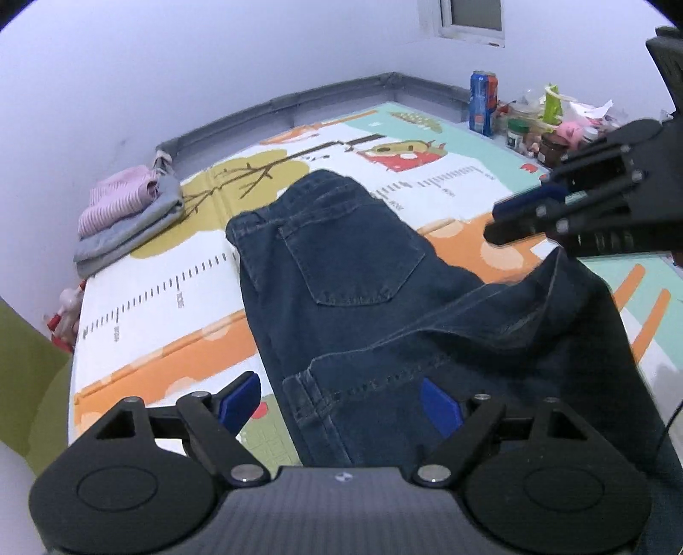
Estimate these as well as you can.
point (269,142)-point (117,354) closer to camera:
Point (117,354).
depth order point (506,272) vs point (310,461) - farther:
Point (506,272).
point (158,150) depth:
136.0 centimetres.
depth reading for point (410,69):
157.1 centimetres.
